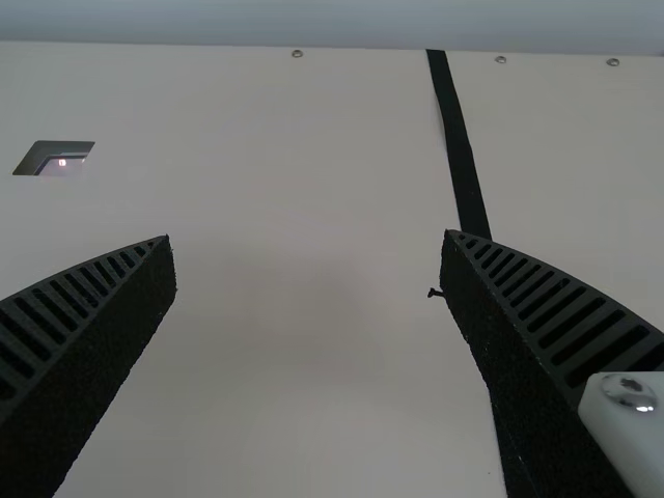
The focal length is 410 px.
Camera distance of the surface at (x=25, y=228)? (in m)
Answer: 0.346
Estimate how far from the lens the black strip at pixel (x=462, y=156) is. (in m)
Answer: 0.398
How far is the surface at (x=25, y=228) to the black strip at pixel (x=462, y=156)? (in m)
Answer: 0.401
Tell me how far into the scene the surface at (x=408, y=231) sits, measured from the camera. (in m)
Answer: 0.343
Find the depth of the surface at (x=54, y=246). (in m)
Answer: 0.335
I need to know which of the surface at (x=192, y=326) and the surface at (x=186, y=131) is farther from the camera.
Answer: surface at (x=186, y=131)
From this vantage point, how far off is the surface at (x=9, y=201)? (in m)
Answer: 0.365
